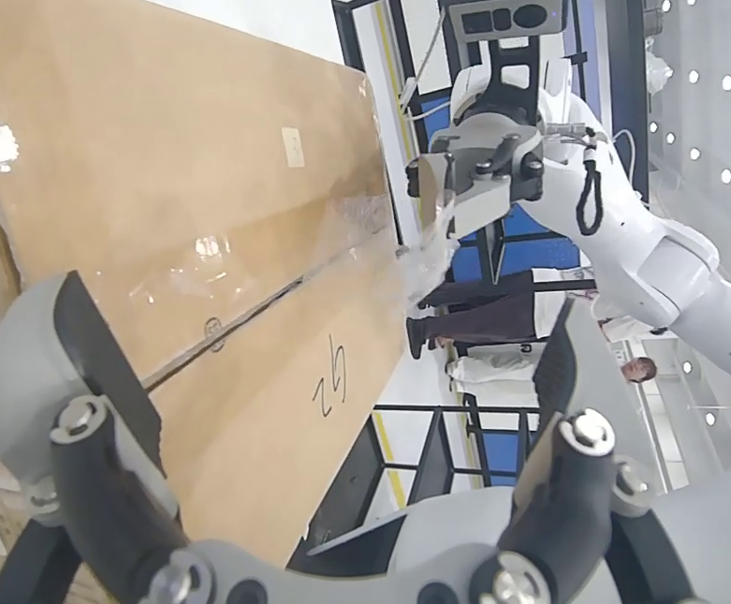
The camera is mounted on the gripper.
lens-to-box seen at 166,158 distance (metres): 0.152
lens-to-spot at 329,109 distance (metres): 0.274
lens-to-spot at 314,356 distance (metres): 0.246
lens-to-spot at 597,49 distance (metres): 2.635
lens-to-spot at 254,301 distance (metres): 0.196
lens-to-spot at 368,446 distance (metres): 2.049
